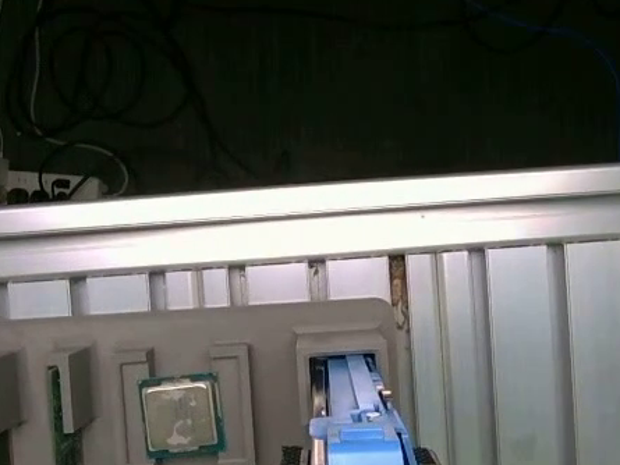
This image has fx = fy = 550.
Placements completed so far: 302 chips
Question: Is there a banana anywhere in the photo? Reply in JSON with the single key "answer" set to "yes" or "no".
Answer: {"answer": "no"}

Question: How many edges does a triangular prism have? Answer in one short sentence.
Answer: A triangular prism has nine edges.

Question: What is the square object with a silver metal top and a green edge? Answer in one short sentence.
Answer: It is a computer processor chip.

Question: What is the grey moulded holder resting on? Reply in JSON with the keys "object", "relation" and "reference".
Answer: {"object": "grey moulded holder", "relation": "on", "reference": "slatted metal table"}

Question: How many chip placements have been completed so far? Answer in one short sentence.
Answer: So far, 302 chips have been placed.

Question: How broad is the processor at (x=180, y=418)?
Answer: Roughly 0.037 m.

